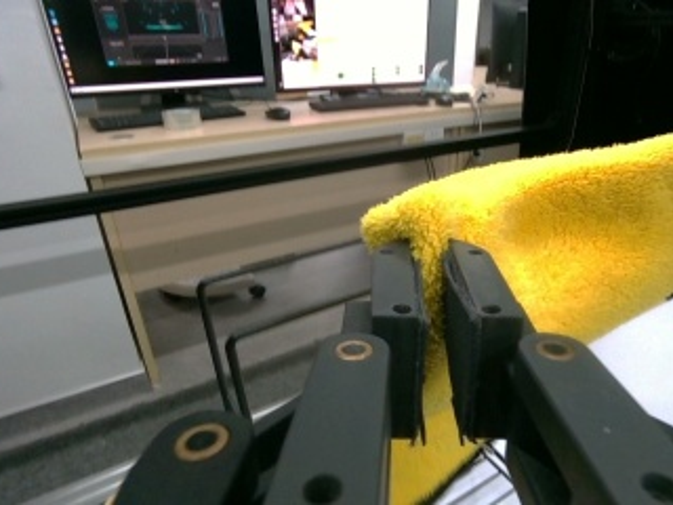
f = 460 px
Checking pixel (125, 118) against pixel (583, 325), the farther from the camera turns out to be pixel (125, 118).
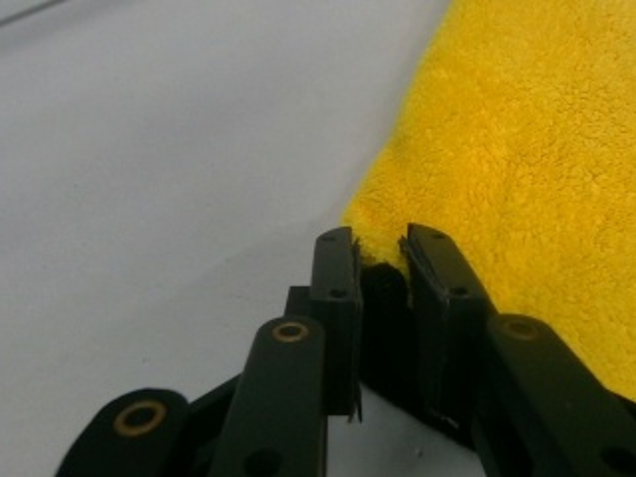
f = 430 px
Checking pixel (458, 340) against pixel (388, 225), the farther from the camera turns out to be pixel (388, 225).
